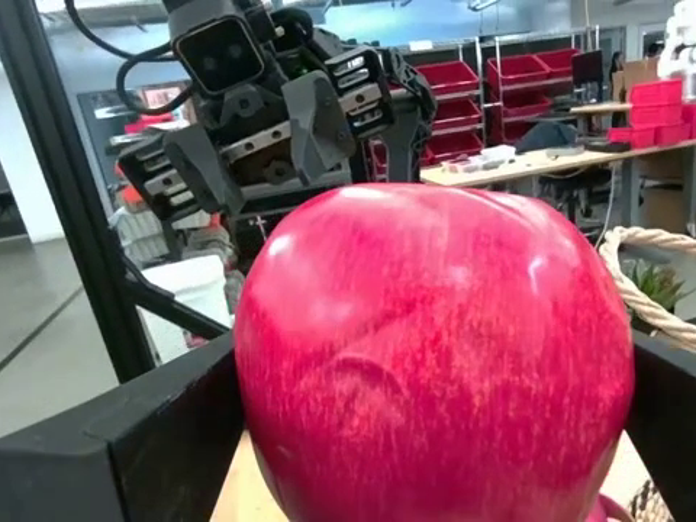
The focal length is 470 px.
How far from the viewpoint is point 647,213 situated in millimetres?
3318

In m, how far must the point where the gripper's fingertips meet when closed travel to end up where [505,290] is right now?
0.041

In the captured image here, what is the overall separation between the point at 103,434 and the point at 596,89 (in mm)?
4825

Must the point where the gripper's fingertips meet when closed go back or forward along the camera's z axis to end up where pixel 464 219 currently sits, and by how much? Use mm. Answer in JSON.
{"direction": "back", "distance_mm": 32}

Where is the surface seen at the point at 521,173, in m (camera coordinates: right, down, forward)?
(0.958, -0.483, 2.522)

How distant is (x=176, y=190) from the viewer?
0.331 meters

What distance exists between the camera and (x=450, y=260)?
7.1 cm

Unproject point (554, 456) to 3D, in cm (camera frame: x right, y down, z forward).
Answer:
(3.1, 3.0, 6.9)

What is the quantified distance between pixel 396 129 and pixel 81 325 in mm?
3344

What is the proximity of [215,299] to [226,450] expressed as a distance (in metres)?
2.248

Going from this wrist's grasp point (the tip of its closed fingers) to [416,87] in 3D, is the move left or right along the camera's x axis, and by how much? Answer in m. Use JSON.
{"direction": "right", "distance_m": 0.073}

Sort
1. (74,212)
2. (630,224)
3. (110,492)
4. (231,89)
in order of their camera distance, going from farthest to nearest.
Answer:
(630,224) → (74,212) → (231,89) → (110,492)

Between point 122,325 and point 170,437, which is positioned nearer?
point 170,437

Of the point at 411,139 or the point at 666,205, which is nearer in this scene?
the point at 411,139

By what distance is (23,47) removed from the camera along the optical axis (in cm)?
47.0

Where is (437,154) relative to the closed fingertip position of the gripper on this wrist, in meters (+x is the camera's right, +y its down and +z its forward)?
(0.803, -0.992, 4.135)

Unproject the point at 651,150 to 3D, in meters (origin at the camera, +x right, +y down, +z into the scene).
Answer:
(1.769, -0.646, 2.591)

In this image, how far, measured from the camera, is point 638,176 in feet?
9.784

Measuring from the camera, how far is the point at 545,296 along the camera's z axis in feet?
0.232

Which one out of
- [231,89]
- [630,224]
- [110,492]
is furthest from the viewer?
[630,224]

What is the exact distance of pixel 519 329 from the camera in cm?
6.8

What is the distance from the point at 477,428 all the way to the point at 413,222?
0.033 metres

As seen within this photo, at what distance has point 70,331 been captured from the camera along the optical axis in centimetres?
327.1

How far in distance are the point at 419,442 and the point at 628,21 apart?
19.400 ft

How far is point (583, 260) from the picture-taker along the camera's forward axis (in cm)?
7.8

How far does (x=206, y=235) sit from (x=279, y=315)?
2.813m

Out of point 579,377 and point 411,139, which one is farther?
point 411,139
